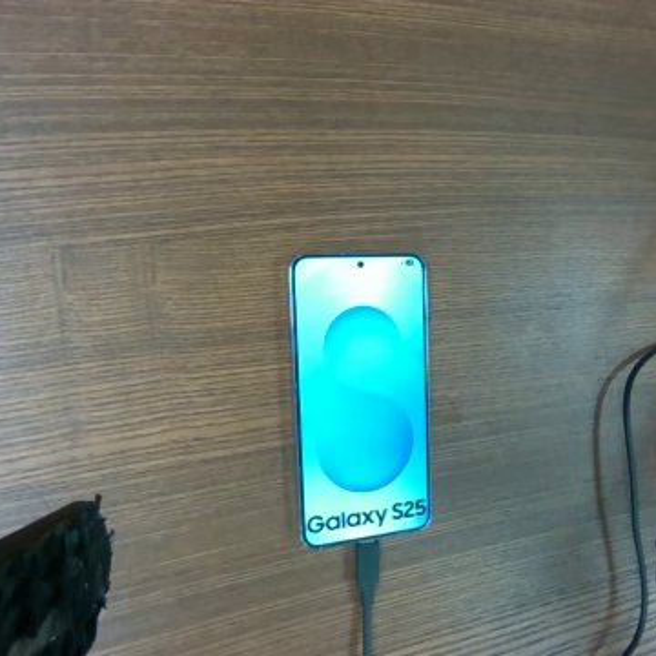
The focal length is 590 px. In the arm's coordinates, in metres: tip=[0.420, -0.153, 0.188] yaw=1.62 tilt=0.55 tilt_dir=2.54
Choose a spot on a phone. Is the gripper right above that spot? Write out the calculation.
Phone: at (359, 303)
Going straight down, the gripper lands at: (243, 387)
Error right in the picture: about 0.055 m
Error up in the picture: about 0.042 m
Picture right, in the arm's axes = (cos(yaw), sin(yaw)) = (cos(1.62), sin(1.62)) = (-0.049, 0.999)
Picture up, in the arm's axes = (-sin(yaw), cos(yaw)) = (-0.999, -0.049)
Move = error right * picture right + error up * picture up = 0.055 * (-0.049, 0.999) + 0.042 * (-0.999, -0.049) = (-0.045, 0.053) m
New position = tip + move = (0.420, -0.153) + (-0.045, 0.053) = (0.375, -0.100) m
Distance to move = sqrt((-0.045)^2 + 0.053^2) = 0.070 m
Lined up (within 0.02 m)? 0.070 >= 0.02, so no
